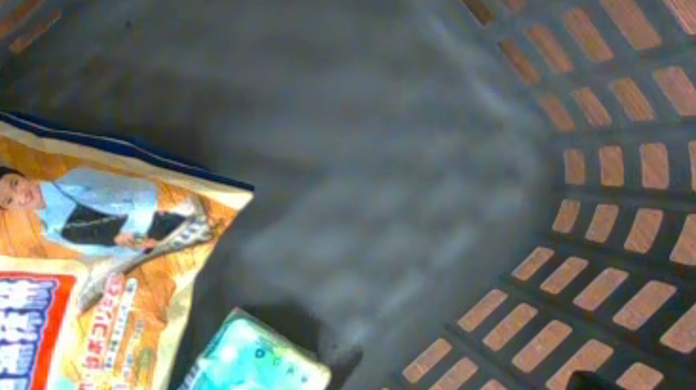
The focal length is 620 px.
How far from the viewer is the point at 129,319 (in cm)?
26.2

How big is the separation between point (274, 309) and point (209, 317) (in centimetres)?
3.2

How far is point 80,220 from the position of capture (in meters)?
0.232

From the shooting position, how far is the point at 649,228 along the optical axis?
267 mm

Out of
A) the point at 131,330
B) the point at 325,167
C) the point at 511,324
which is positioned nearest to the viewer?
the point at 131,330

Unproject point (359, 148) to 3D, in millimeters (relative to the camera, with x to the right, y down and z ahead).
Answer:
(4, -23, 311)

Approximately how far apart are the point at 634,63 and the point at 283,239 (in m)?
0.168

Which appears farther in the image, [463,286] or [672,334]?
[463,286]

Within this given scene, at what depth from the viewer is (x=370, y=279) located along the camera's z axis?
0.317 metres

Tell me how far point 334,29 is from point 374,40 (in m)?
0.021

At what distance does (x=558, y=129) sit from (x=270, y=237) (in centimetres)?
15.1

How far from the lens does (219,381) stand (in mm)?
276

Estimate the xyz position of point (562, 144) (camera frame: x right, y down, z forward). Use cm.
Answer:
(10.3, -2.5, 31.9)

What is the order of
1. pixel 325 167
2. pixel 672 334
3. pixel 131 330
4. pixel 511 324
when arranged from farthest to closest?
pixel 325 167, pixel 511 324, pixel 131 330, pixel 672 334

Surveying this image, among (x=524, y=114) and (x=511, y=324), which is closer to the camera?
(x=511, y=324)

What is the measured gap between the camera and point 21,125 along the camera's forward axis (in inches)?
9.56

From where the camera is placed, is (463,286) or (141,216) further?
(463,286)

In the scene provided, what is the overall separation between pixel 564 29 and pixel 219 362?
20.6cm

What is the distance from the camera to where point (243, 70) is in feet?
0.965

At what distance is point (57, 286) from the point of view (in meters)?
0.240

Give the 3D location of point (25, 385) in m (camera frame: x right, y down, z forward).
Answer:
(-0.134, 0.080, 0.240)

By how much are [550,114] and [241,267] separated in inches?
6.62

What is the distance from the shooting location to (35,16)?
0.235 m
